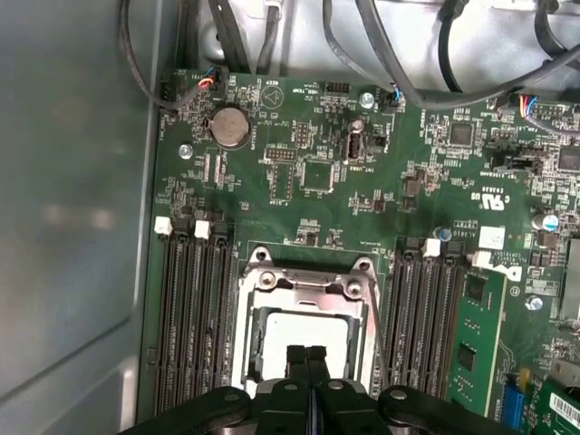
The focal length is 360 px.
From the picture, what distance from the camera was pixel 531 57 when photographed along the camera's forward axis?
0.650ft

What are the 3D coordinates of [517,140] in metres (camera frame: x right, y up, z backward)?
(0.122, 0.043, -0.188)

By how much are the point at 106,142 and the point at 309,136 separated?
0.323ft

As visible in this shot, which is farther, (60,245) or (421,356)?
(421,356)

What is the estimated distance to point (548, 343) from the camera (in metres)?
0.192

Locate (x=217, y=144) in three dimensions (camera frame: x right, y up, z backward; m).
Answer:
(-0.038, 0.041, -0.194)

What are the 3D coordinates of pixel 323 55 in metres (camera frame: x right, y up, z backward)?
(0.021, 0.094, -0.203)

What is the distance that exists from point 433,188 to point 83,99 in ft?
0.547

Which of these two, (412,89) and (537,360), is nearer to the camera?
(412,89)

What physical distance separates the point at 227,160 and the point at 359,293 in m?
0.099

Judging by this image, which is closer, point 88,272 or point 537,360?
point 88,272

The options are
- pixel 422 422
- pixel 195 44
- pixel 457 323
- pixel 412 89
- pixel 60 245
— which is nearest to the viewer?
pixel 422 422

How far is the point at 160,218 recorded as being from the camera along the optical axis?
17.9cm

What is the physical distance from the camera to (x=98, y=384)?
16.4 cm

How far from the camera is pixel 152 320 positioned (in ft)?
0.652

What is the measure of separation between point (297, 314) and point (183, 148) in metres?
0.108

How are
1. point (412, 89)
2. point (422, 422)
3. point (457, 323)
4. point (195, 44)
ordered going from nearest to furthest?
point (422, 422), point (412, 89), point (457, 323), point (195, 44)

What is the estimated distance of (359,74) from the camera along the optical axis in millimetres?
200

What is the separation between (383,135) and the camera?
190mm

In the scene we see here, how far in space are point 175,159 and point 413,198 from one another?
130 millimetres

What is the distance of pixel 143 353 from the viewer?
0.657ft

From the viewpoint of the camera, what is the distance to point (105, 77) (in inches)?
5.75

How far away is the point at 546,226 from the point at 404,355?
99 millimetres
